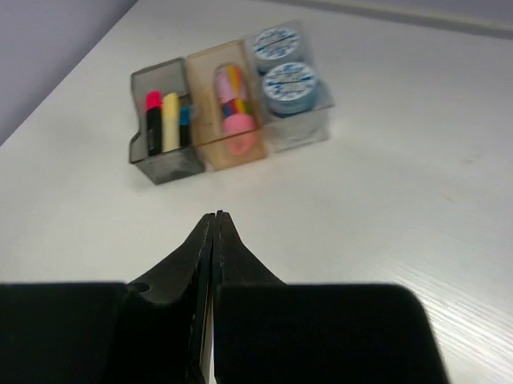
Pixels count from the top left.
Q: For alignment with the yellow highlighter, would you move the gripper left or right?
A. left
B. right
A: A
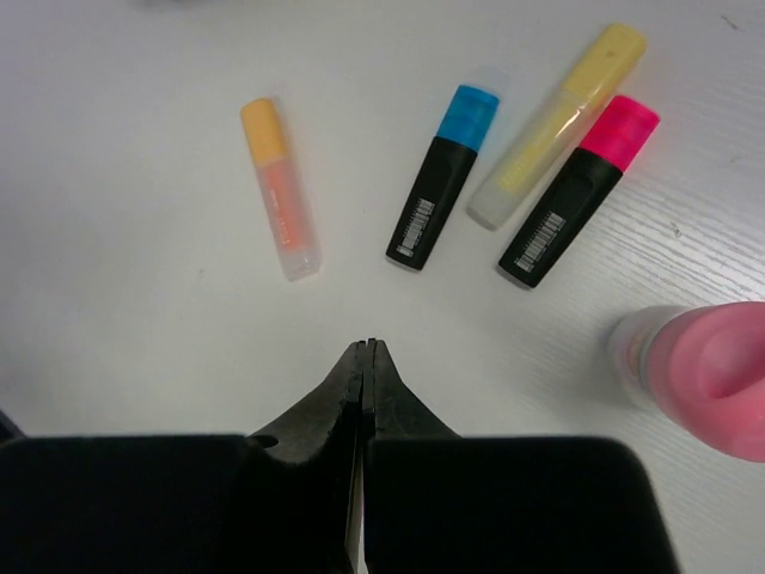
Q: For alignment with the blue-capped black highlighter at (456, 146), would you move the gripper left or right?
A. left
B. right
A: B
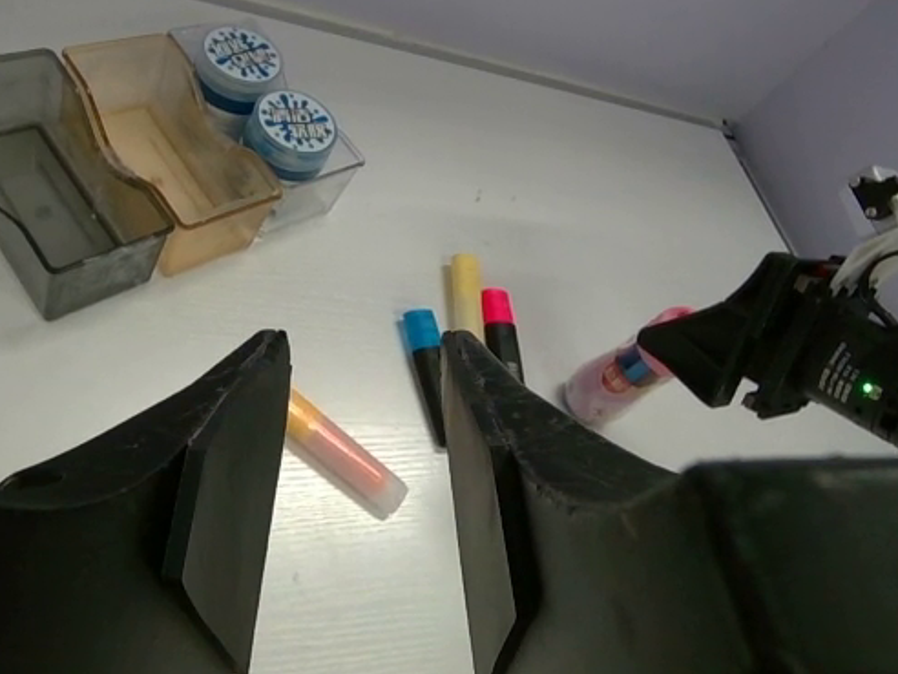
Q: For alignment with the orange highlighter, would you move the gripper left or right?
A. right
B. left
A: B
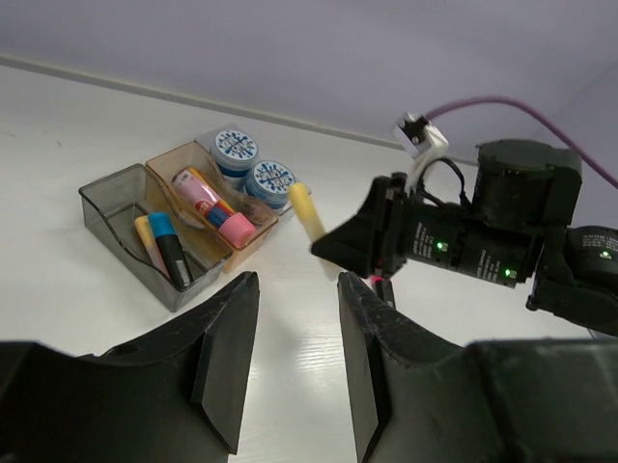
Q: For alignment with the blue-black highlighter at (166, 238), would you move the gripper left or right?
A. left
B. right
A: A
